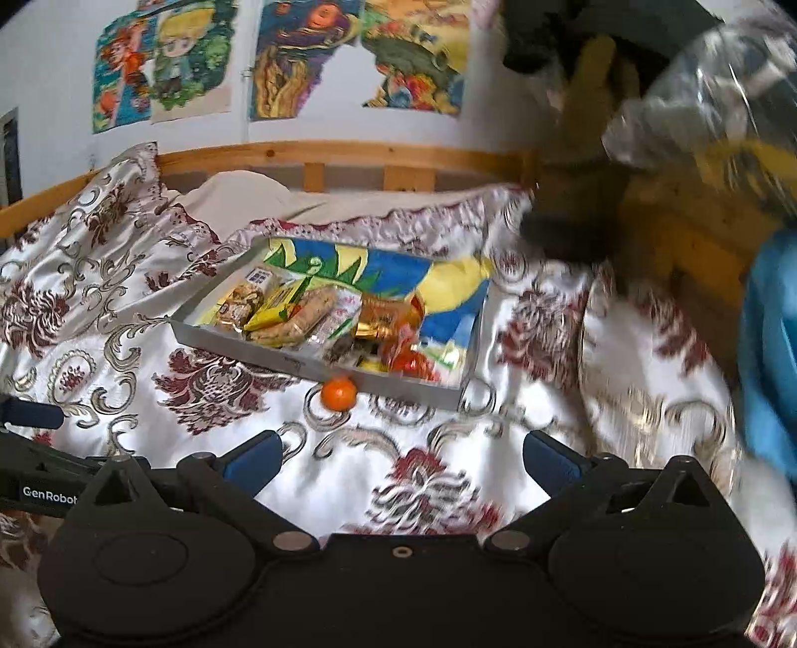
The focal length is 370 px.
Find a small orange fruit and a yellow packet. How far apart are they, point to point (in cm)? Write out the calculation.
Small orange fruit: pixel (338, 392), depth ~ 33.9 cm
Yellow packet: pixel (278, 307), depth ~ 39.7 cm
Gap across the image ~ 11.7 cm
Depth gap = 39.7 - 33.9 = 5.8 cm
Total distance = sqrt(gap across the image**2 + depth gap**2) = sqrt(11.7**2 + 5.8**2) = 13.1 cm
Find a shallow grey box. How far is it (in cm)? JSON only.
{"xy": [280, 361], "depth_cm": 37.1}
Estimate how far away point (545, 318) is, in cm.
44.5
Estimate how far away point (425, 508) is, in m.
0.251
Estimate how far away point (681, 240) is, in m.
0.368
